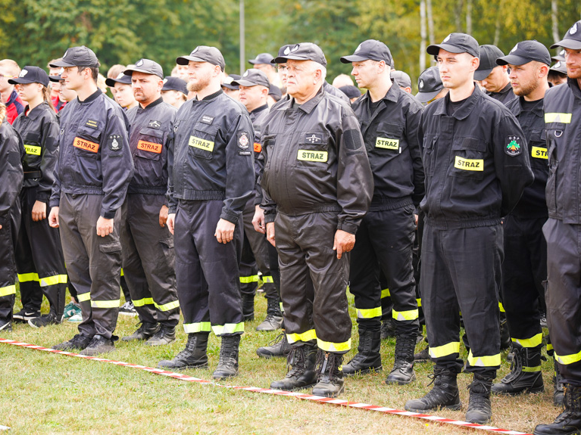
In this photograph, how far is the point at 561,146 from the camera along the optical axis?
16.3 ft

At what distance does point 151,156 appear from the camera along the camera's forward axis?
7672mm

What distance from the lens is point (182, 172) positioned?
655cm

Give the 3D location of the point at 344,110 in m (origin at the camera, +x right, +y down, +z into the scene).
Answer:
(0.42, -0.85, 5.88)

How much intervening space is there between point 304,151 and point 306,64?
0.71 metres

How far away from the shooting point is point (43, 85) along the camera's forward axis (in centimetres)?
853

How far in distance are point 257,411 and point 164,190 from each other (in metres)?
3.10

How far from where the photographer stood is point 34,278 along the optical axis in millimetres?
8803

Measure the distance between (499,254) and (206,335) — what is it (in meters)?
2.80

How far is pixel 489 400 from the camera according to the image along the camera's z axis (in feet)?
17.8

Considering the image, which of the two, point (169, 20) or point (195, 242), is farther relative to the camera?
point (169, 20)

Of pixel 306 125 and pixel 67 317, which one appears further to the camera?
pixel 67 317

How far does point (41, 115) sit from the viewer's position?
848cm

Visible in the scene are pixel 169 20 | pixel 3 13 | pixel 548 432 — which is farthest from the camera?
pixel 169 20

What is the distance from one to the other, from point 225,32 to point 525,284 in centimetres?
4152

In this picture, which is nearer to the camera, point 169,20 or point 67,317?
point 67,317

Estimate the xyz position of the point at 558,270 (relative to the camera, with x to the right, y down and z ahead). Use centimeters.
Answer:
(177, 35, 496)

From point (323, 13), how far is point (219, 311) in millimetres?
39227

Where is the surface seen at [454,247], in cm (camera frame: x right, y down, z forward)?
(116, 22, 532)

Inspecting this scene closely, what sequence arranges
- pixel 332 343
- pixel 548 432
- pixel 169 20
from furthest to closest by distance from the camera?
pixel 169 20 → pixel 332 343 → pixel 548 432

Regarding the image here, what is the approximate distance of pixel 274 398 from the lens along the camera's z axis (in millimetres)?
5745

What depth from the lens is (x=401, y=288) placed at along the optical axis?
6429 millimetres

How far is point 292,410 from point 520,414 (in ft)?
5.43
